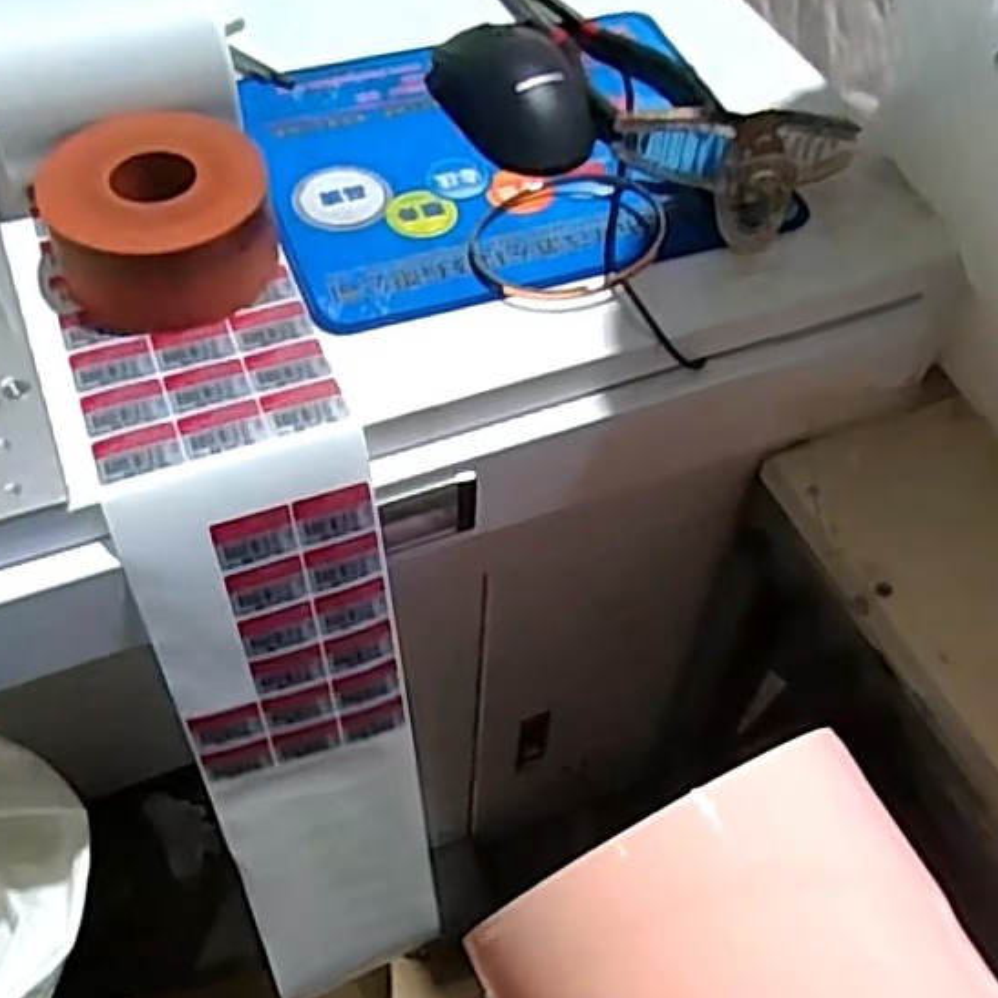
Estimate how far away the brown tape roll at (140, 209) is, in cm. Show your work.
Endpoints: (39, 221), (276, 221)
Actual span ≈ 10.7 cm
Apparent span = 276 - 39 = 237 px
Focal length ≈ 1070 px
Depth = focal length * actual span / apparent span = 1070 * 10.7 / 237 = 48.3 cm
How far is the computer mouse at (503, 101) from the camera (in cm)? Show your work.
Endpoints: (431, 95), (594, 96)
Actual span ≈ 8.6 cm
Apparent span = sqrt((594 - 431)^2 + (96 - 95)^2) = 163 px
Depth = focal length * actual span / apparent span = 1070 * 8.6 / 163 = 56.5 cm
